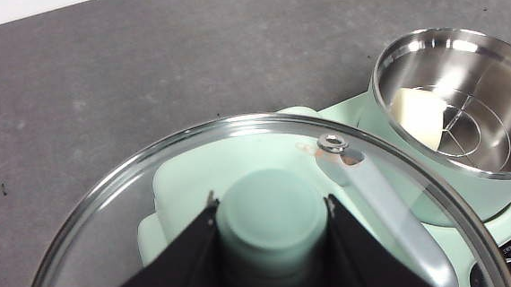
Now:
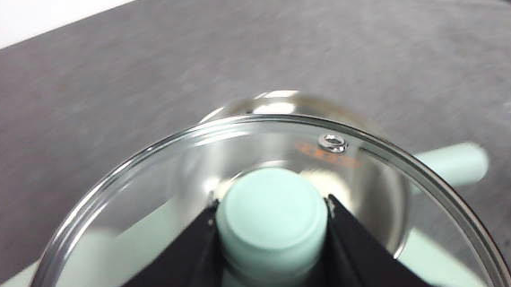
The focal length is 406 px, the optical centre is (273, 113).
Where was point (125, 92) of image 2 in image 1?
[299, 20]
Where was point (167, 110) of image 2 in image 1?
[334, 39]
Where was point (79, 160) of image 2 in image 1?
[265, 66]
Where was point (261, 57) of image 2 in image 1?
[419, 7]
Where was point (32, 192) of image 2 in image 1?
[233, 82]
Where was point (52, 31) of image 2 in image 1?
out of view
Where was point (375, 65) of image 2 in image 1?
out of view
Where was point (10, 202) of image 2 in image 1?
[217, 86]
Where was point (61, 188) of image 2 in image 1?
[253, 84]
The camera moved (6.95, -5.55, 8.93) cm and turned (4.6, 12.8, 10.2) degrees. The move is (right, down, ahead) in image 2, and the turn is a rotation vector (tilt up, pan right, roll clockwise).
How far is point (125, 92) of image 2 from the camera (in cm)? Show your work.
Match in image 1: (299, 20)
Lens distortion: small
Without the rotation = (299, 20) rotated by (-4.6, -12.8, -10.2) degrees = (194, 58)
Parallax in x = 194 - 125 = 69 px
Pixels from centre = 194 - 273 = -79 px
Depth = (focal length * move right - pixels from centre * move ahead) / parallax = (406 * 6.95 - (-79) * 8.93) / 69 = (2821.7 - (-705.47)) / 69 = 3527.17 / 69 = 51.1 cm
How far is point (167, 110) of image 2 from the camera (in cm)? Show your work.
Match in image 1: (334, 39)
Lens distortion: small
Without the rotation = (334, 39) rotated by (-4.6, -12.8, -10.2) degrees = (232, 71)
Parallax in x = 232 - 167 = 65 px
Pixels from centre = 232 - 273 = -41 px
Depth = (focal length * move right - pixels from centre * move ahead) / parallax = (406 * 6.95 - (-41) * 8.93) / 65 = (2821.7 - (-366.13)) / 65 = 3187.83 / 65 = 49.0 cm
